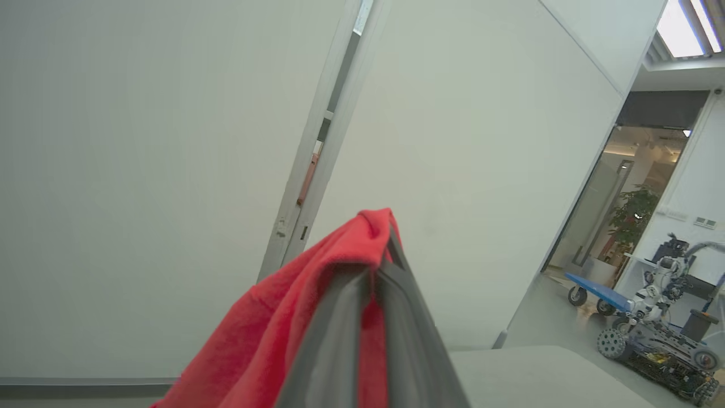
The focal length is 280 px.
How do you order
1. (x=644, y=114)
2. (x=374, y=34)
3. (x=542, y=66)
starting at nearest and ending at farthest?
(x=374, y=34), (x=542, y=66), (x=644, y=114)

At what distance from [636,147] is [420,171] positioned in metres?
4.194

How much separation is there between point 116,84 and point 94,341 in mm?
462

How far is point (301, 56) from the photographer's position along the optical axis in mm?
485

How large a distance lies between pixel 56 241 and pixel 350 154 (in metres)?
0.521

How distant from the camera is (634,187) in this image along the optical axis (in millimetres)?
3221

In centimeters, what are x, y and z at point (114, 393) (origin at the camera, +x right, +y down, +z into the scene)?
(-52.0, 40.2, 54.7)

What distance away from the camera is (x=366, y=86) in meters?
0.541

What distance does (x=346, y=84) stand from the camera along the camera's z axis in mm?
528

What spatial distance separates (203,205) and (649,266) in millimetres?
3334

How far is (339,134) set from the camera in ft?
1.839

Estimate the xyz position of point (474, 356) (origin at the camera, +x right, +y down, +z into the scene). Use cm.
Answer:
(24.6, 33.8, 59.6)

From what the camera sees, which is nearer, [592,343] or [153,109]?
[153,109]

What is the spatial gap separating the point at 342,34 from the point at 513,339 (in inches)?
67.21

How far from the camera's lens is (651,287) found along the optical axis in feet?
5.179

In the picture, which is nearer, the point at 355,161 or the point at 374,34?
the point at 374,34

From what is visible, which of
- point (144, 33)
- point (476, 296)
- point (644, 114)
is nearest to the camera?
point (144, 33)

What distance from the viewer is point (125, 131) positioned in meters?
0.420

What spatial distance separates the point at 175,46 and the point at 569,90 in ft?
3.130

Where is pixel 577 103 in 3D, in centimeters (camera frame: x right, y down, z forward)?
(64.5, -29.4, 80.8)

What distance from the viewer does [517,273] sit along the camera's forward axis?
94.5 cm

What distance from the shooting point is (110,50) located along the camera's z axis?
0.377 meters

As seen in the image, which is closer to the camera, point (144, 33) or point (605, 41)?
point (144, 33)
